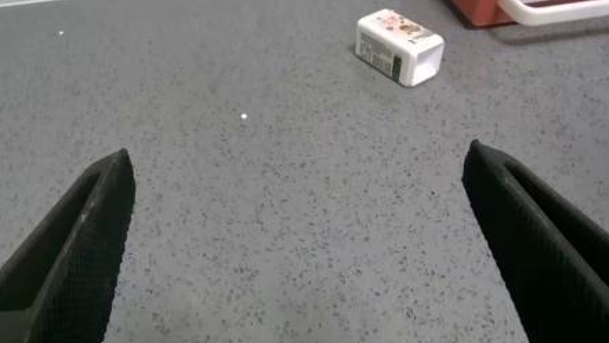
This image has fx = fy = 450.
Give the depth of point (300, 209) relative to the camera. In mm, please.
329 mm
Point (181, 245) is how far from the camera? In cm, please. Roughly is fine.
31 cm
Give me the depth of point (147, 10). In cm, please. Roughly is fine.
56 cm
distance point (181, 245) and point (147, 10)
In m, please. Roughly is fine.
0.38 m
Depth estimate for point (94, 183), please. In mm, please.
99 mm
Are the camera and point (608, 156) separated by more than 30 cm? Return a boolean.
true
